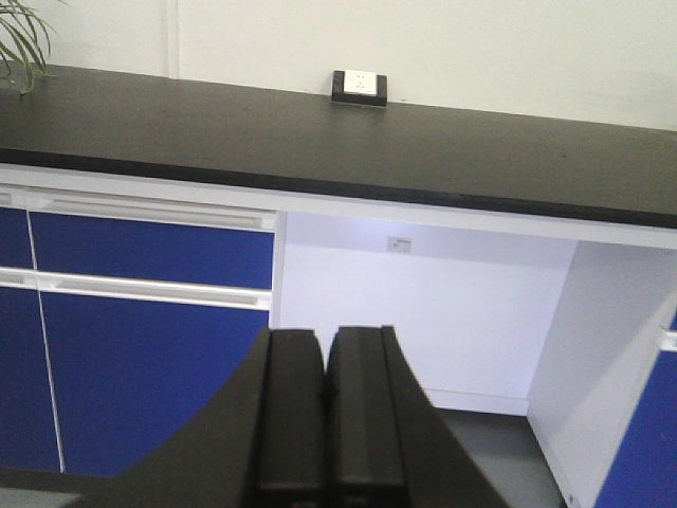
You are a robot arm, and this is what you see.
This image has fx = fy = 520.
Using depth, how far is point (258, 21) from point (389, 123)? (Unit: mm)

roughly 470 millimeters

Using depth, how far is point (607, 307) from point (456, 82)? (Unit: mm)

roughly 701 millimeters

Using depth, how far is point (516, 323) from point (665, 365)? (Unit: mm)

roughly 410 millimeters

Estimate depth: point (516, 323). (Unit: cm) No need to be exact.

roughly 132 centimeters

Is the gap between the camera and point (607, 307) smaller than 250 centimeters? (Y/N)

Y

